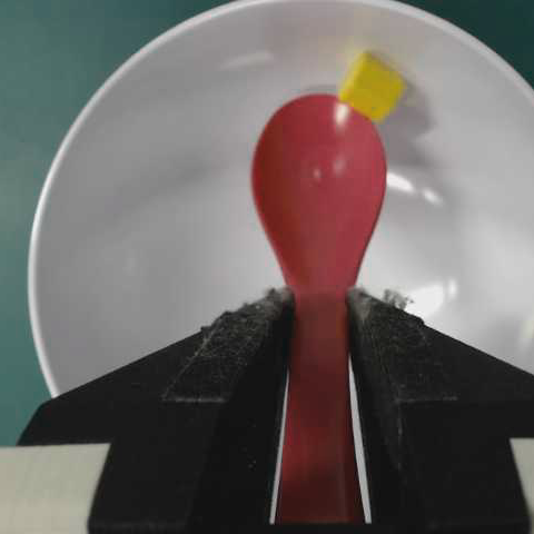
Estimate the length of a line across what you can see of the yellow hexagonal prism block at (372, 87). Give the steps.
Physical span ≈ 1.6 cm
Opposite edges: (348, 72), (397, 104)
Apparent span = √((397 - 348)² + (104 - 72)²) = 59 px
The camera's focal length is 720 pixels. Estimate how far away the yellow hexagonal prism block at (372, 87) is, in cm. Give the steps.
Distance = focal length × physical span / apparent span = 720 × 1.6 / 59 = 19.5 cm
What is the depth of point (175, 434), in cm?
7.9
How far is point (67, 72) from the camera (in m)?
0.264
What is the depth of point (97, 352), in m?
0.210
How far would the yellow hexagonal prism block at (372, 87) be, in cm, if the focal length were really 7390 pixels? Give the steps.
Distance = focal length × physical span / apparent span = 7390 × 1.6 / 59 = 200.4 cm
